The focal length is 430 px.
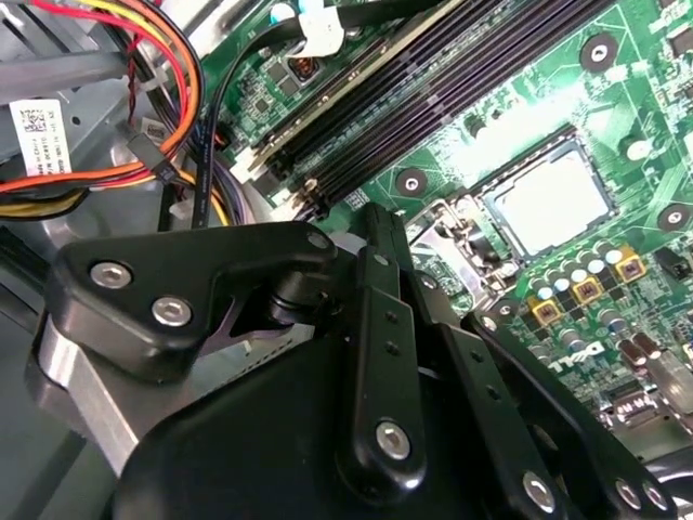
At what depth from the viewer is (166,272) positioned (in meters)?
0.079

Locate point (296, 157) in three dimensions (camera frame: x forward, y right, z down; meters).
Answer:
(0.156, -0.018, -0.036)

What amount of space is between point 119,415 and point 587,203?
16.7 centimetres

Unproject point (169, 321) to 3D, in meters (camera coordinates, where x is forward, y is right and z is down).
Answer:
(0.070, -0.029, 0.010)

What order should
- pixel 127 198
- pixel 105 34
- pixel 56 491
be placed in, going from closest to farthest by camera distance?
pixel 105 34, pixel 56 491, pixel 127 198

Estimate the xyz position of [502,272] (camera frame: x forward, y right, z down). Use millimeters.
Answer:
(182, 67, 6)

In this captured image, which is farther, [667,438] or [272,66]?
[667,438]

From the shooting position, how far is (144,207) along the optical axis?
187 mm

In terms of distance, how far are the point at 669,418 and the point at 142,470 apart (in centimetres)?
23.9

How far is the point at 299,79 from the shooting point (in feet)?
0.469

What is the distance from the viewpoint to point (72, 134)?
0.166 m

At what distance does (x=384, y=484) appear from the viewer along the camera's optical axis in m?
0.059

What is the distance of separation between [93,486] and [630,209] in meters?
0.238

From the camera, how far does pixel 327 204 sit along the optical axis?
0.542 feet

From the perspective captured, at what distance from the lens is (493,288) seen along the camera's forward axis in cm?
18.4

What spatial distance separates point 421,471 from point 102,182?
115mm

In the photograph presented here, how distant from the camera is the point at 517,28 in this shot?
138 millimetres

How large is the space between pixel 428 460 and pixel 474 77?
4.86 inches

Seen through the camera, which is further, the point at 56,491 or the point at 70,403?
the point at 56,491

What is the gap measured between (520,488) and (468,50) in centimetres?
12.9

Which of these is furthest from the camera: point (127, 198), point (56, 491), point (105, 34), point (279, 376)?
point (127, 198)

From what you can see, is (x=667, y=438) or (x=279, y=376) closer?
(x=279, y=376)

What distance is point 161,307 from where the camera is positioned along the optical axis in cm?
7.2
